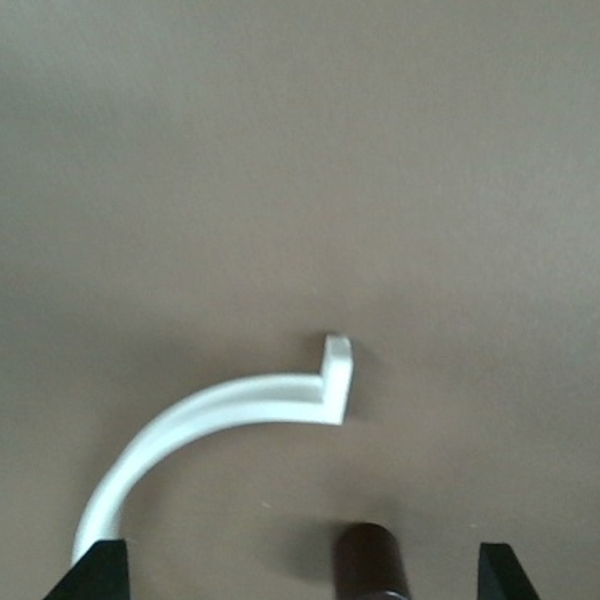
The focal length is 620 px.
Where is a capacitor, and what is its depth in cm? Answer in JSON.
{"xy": [372, 592], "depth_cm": 21.7}
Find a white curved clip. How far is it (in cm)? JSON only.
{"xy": [199, 413], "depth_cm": 21.9}
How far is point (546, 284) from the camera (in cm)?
23.4
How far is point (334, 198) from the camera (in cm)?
22.4
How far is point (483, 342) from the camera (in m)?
0.239
